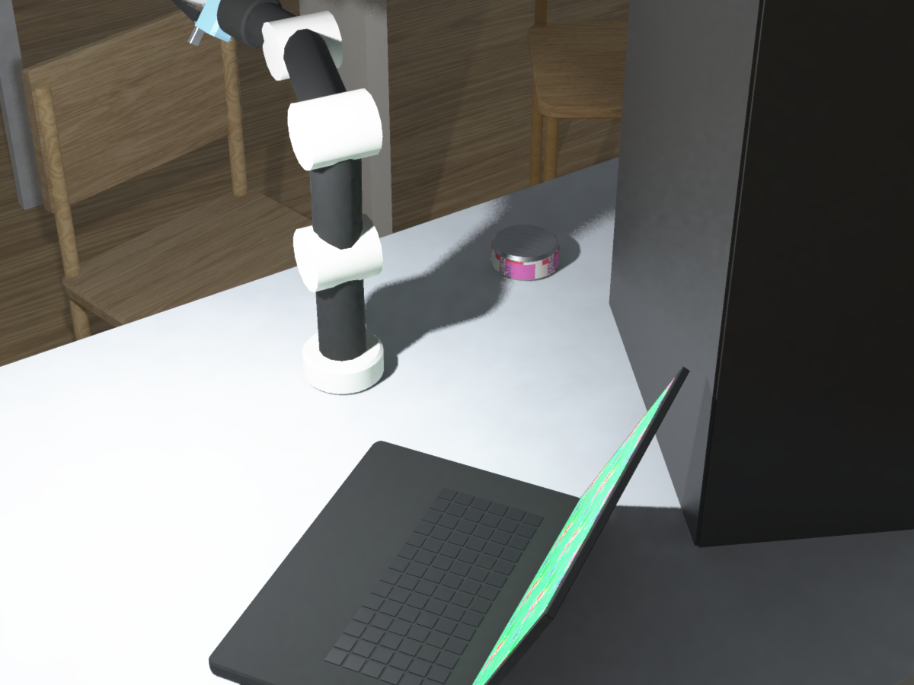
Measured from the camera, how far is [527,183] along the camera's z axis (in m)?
3.960

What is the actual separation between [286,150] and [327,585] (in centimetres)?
266.5

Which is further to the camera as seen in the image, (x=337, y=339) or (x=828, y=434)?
(x=337, y=339)

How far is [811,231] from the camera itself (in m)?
1.399

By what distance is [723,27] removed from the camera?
1.373m

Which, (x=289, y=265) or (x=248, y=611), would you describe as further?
(x=289, y=265)

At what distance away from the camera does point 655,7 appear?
161.3 cm

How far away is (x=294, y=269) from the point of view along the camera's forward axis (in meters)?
2.018

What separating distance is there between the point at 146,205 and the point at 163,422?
2182 mm

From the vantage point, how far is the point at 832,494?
1.587 meters

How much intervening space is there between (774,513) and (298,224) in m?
1.511

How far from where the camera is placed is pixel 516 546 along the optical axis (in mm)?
1590

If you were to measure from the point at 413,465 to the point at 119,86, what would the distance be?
126.6 cm

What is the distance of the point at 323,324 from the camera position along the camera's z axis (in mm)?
1782

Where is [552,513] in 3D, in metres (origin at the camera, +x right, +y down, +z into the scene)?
(0.097, 0.173, 1.630)

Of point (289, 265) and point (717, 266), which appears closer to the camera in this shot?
point (717, 266)

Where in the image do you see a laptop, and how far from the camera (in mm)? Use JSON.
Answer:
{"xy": [426, 572], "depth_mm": 1560}

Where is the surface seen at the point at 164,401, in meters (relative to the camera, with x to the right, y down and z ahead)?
(-0.327, 0.066, 1.799)
